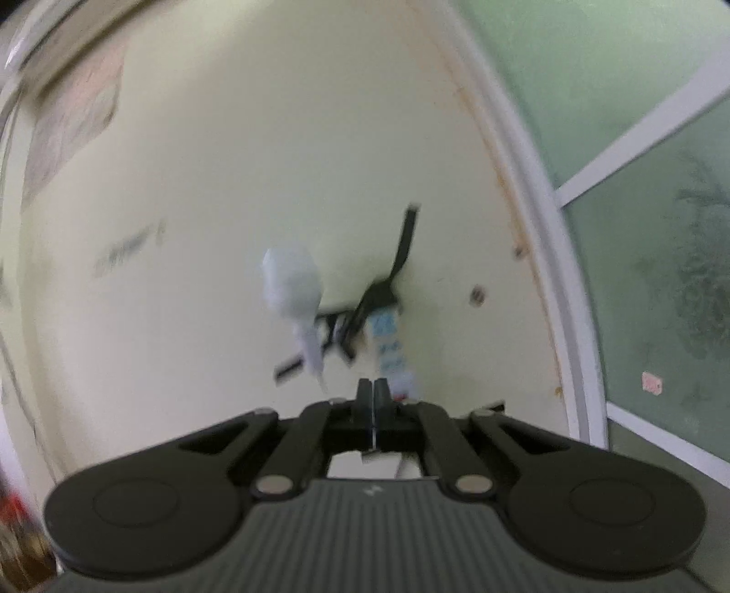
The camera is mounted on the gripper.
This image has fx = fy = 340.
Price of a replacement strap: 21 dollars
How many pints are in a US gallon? There are 8 pints in a US gallon.
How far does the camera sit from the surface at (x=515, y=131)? Around 418 mm
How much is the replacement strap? The replacement strap costs 21 dollars.
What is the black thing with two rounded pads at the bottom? It is the robot's or hand-held device's gripper.
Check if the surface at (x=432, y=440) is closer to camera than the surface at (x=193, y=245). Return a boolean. True
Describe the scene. A black gripper with two rounded pads points toward a pale, blurry surface. A white bulb-shaped item, a black strap-like item and a light blue and white item are seen beyond it. Frosted greenish panels with white frames are on the right.
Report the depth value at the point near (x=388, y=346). Around 453 mm
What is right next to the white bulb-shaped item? A black strap-like item.
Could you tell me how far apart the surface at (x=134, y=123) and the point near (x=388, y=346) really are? Around 712 mm
